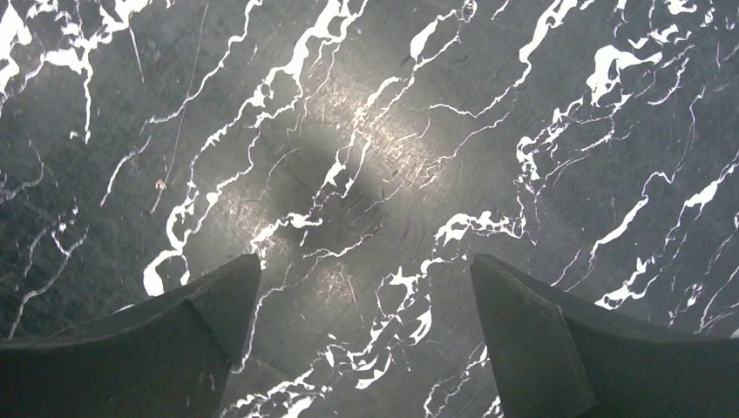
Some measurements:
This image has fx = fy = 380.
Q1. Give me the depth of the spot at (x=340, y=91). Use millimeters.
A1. Approx. 238 mm.

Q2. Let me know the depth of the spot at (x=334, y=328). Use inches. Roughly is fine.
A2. Approx. 11 in.

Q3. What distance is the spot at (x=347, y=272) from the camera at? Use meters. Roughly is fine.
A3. Approx. 0.26 m.

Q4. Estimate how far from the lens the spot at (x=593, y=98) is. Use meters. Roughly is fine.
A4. Approx. 0.26 m.

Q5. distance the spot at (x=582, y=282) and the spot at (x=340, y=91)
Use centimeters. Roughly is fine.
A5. Approx. 23 cm.

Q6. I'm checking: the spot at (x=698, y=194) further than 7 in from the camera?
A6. Yes.

